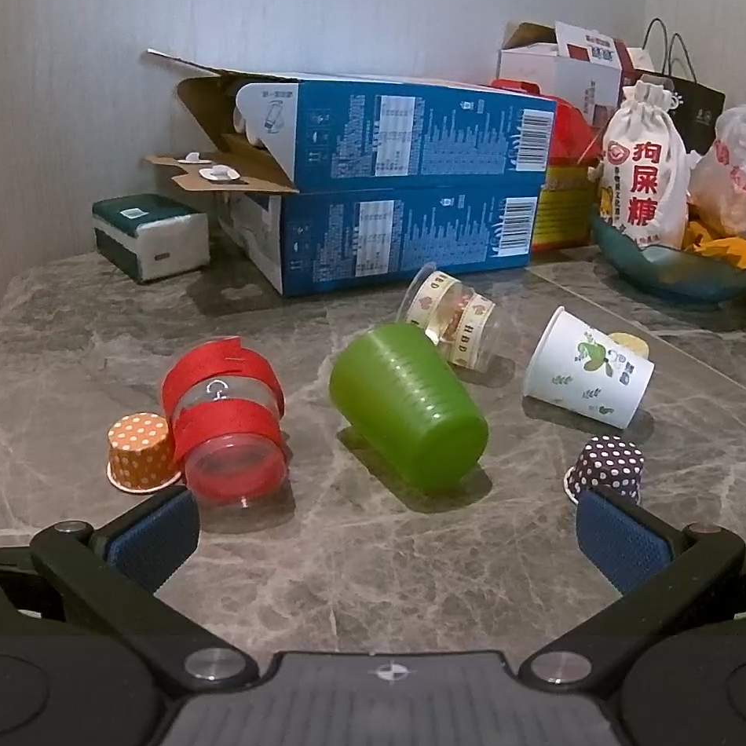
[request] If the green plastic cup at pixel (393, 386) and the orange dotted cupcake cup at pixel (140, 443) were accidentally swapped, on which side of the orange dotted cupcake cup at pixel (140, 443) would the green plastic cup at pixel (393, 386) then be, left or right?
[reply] Left
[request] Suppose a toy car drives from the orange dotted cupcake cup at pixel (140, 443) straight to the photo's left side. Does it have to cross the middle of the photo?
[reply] No
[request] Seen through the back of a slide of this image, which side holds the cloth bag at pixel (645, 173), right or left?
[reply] Left
